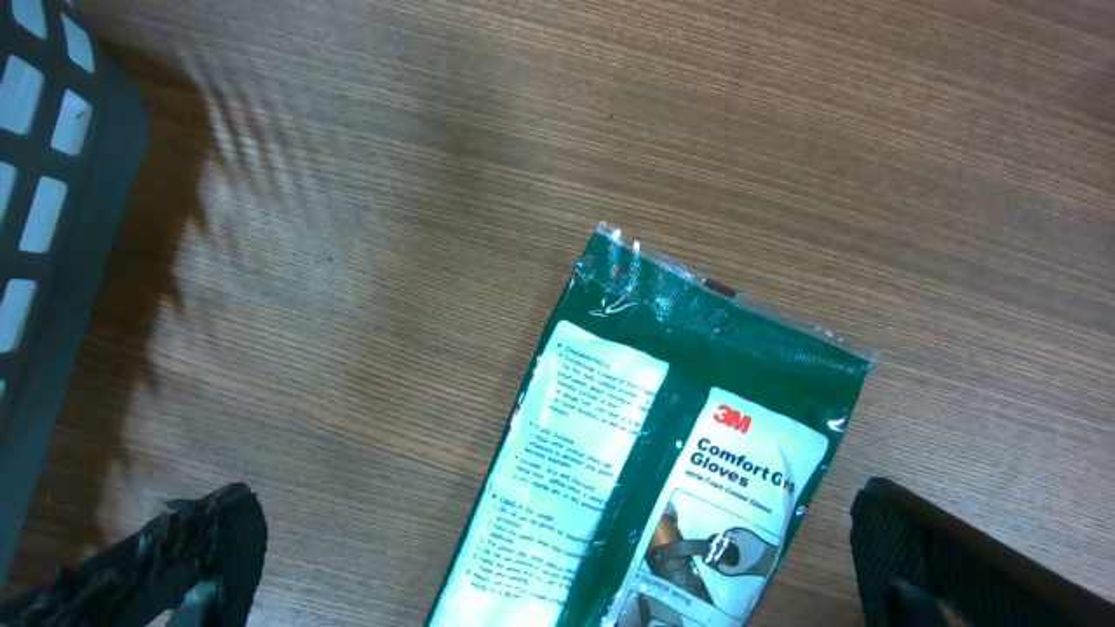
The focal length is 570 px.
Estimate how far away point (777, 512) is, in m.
0.241
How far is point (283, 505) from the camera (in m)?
0.246
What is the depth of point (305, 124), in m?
0.254
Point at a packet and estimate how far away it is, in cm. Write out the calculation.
Pixel: (690, 392)
Edges: (509, 420), (790, 541)
Apparent size = √((790 - 509)² + (541 - 420)²) = 306 px
Physical size ≈ 13.4 cm
Distance = focal length · physical size / apparent size = 570 · 13.4 / 306 = 25.0 cm
